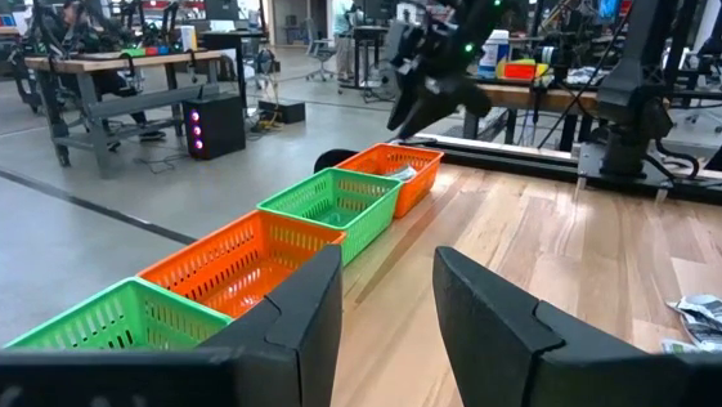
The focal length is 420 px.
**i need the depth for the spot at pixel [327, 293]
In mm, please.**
Around 79 mm.

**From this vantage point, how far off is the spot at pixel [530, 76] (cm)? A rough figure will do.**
Looks like 179 cm.

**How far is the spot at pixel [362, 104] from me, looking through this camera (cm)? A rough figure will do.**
It's about 525 cm away.

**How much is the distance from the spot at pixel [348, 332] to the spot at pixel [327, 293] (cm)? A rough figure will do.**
They're about 29 cm apart.

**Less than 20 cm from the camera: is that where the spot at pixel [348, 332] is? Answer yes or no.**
no

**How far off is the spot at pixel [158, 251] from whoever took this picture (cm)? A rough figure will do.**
It's roughly 207 cm from the lens.

